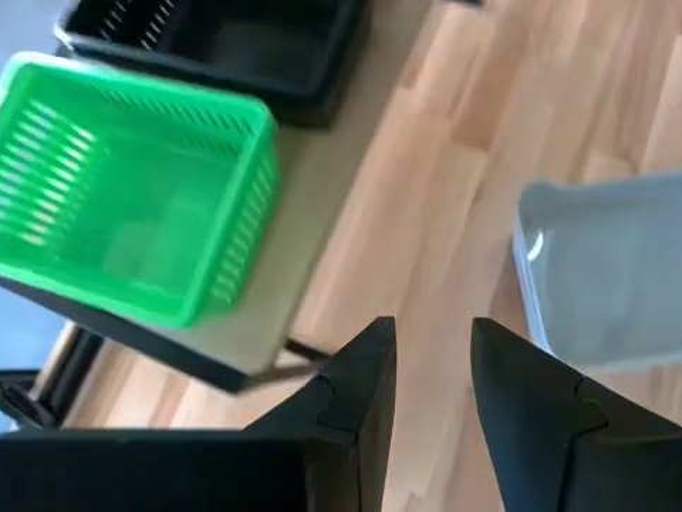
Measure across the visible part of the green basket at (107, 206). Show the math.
Real span ≈ 11.7 cm
Opposite edges: (77, 299), (148, 77)
Apparent span = √((148 - 77)² + (299 - 77)²) = 233 px
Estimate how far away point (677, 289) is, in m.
0.39
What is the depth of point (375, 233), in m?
0.42
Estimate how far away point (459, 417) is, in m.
0.38
